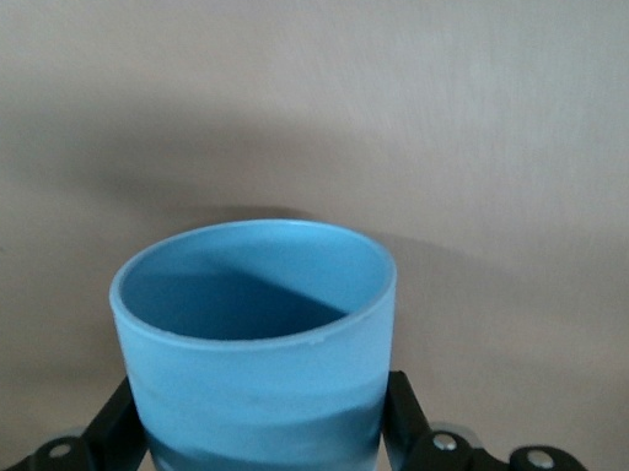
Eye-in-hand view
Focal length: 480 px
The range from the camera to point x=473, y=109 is 6.7 in.
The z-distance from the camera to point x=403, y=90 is 6.6 in.
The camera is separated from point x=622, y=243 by 7.2 in.
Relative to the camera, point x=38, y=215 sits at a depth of 7.1 in.
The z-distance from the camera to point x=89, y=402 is 7.9 in.
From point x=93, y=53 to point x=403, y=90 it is 4.4 in.
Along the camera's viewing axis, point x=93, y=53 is 6.5 in out.
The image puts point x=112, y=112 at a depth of 6.7 in.
